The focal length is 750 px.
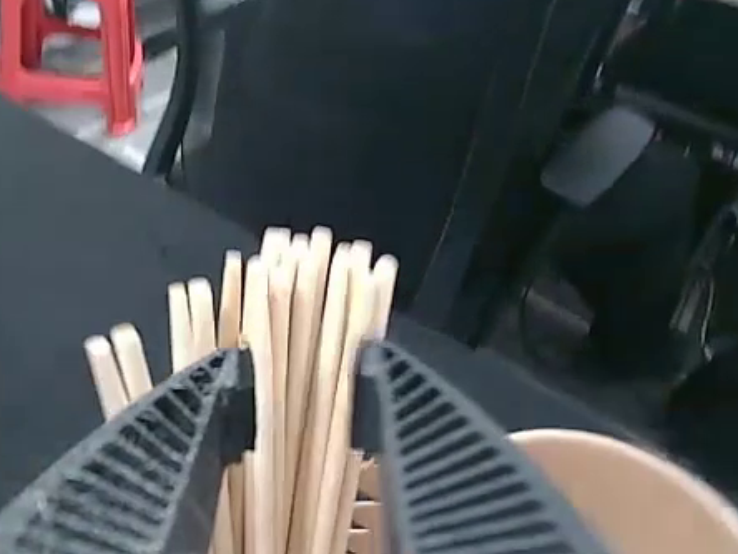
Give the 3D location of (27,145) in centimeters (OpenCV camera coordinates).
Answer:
(-22.2, -8.5, 47.4)

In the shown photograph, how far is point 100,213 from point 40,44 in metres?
1.49

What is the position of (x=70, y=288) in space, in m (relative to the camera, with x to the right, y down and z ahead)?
(-0.159, 0.006, 0.395)

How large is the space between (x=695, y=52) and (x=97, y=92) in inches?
49.15

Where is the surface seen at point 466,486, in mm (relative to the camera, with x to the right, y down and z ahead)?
(12, 26, 96)

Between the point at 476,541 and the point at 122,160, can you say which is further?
the point at 122,160

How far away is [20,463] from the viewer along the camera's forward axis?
1.062ft

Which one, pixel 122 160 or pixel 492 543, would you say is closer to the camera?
pixel 492 543

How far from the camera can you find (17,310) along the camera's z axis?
377 mm

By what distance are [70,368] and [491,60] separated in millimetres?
417

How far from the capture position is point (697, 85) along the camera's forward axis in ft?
5.11

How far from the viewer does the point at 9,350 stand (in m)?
0.36

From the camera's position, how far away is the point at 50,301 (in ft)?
1.26

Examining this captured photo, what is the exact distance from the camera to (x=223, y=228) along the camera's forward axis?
0.46 m

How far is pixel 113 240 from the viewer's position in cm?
42.8

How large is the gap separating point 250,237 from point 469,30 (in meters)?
0.28

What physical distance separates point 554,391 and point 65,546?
368mm

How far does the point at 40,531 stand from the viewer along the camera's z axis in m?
0.09

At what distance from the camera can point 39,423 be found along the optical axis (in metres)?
0.34
